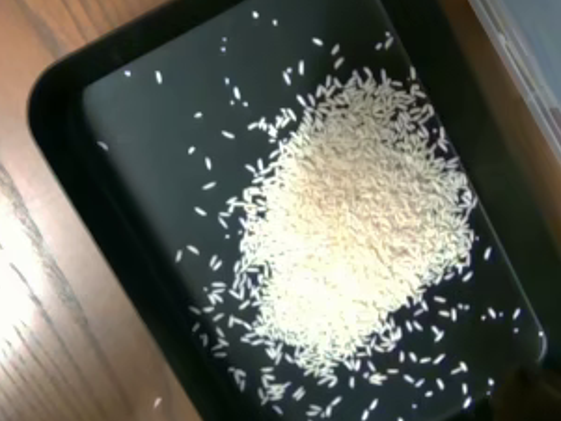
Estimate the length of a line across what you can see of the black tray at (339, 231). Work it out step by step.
True size ≈ 19.7 cm
Edge pixels: (153, 332), (502, 144)
Size in pixels = sqrt((502 - 153)^2 + (332 - 144)^2) = 396 px
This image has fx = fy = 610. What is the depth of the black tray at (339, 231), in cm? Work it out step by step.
Depth = focal length * true size / size in pixels = 610 * 19.7 / 396 = 30.3 cm
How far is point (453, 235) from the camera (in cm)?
31.8
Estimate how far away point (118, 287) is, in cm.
30.9
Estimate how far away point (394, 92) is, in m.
0.308
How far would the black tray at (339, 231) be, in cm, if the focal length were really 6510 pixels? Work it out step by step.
Depth = focal length * true size / size in pixels = 6510 * 19.7 / 396 = 323.9 cm
